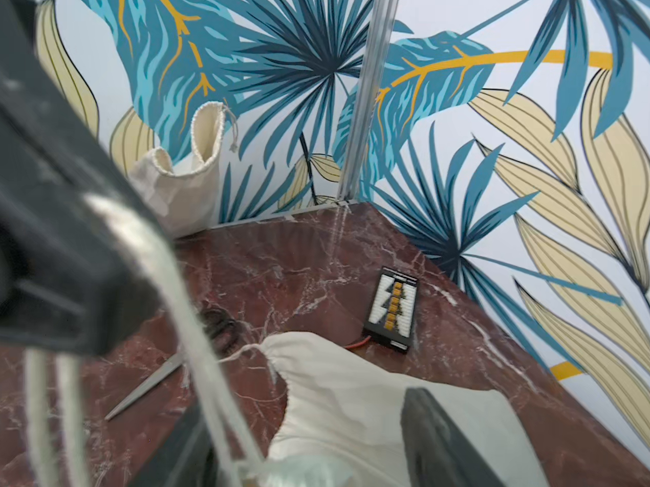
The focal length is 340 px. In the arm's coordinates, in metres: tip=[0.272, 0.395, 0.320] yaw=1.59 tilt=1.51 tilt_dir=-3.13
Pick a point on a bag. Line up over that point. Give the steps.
Bag: at (178, 195)
Going straight down, the gripper lands at: (300, 462)
Offset right in the picture ≈ -0.146 m
Offset up in the picture ≈ 0.309 m
Picture right, in the arm's axes = (cos(yaw), sin(yaw)) = (cos(1.59), sin(1.59)) = (-0.019, 1.000)
Picture up, in the arm's axes = (-sin(yaw), cos(yaw)) = (-1.000, -0.019)
Move = offset right · picture right + offset up · picture up = -0.146 · (-0.019, 1.000) + 0.309 · (-1.000, -0.019) = (-0.306, -0.152) m
Goal = tip + move = (0.272, 0.395) + (-0.306, -0.152) = (-0.034, 0.243) m
Length of the move = √((-0.306)² + (-0.152)²) = 0.342 m
Already lined up (within 0.02 m)? 0.342 ≥ 0.02, so no
